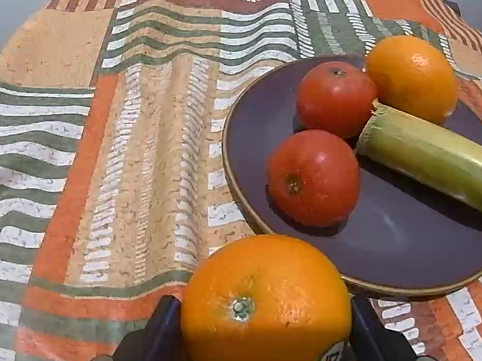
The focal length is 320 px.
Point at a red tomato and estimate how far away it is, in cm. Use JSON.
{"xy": [312, 169], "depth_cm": 13.9}
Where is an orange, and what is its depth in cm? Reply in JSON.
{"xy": [266, 307], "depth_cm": 9.6}
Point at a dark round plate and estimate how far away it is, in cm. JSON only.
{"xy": [407, 239], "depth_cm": 15.9}
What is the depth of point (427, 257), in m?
0.150
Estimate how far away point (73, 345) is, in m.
0.125
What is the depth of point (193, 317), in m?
0.103
